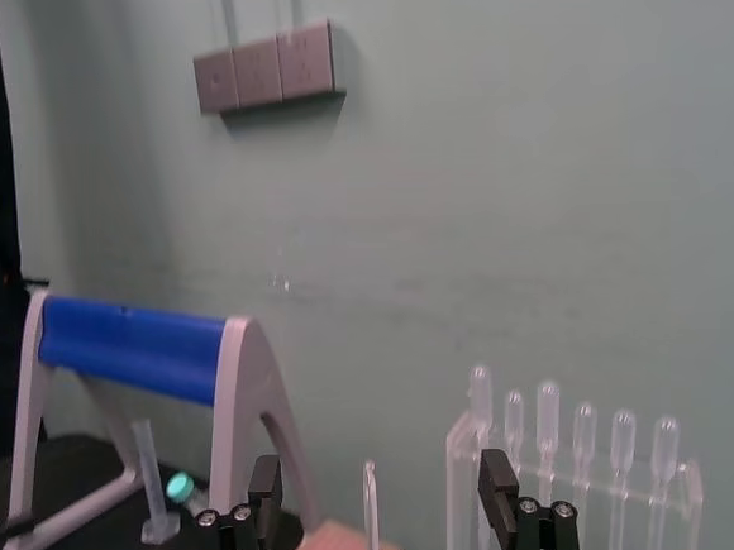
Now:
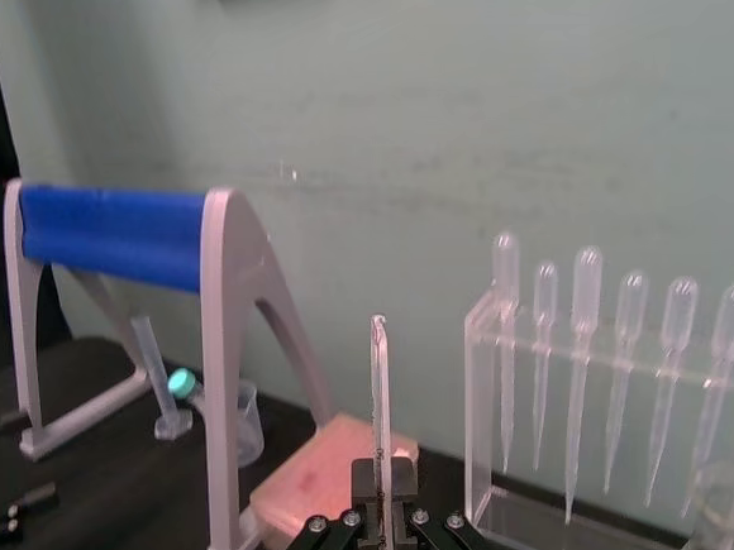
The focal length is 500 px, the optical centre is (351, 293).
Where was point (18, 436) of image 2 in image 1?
[5, 540]
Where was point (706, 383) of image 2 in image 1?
[650, 501]
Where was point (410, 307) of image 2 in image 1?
[391, 414]
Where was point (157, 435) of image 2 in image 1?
[144, 539]
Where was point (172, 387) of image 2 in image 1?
[171, 492]
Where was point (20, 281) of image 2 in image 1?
[32, 382]
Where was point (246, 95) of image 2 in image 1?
[247, 213]
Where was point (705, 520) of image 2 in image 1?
out of view
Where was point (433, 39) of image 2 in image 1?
[416, 182]
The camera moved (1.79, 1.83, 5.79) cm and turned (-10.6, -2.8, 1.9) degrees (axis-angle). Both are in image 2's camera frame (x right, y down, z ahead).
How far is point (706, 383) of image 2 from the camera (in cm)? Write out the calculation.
Match in image 1: (650, 501)
Lens distortion: small
Corrected for the turn = (650, 501) rotated by (10.6, 2.8, -1.9) degrees = (671, 394)
Shift in x = 671 − 706 = -35 px
Pixels from centre = 671 − 351 = 320 px
Depth = (focal length × move right − pixels from centre × move ahead) ÷ shift = (500 × 1.79 − 320 × 5.79) ÷ (-35) = (895 − 1852.8) ÷ (-35) = -957.8 ÷ (-35) = 27.4 cm
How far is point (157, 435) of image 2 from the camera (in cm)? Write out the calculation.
Match in image 1: (144, 539)
Lens distortion: small
Corrected for the turn = (144, 539) rotated by (10.6, 2.8, -1.9) degrees = (191, 435)
Shift in x = 191 − 157 = 34 px
Pixels from centre = 191 − 351 = -160 px
Depth = (focal length × move right − pixels from centre × move ahead) ÷ shift = (500 × 1.79 − (-160) × 5.79) ÷ 34 = (895 − (-926.4)) ÷ 34 = 1821.4 ÷ 34 = 53.6 cm
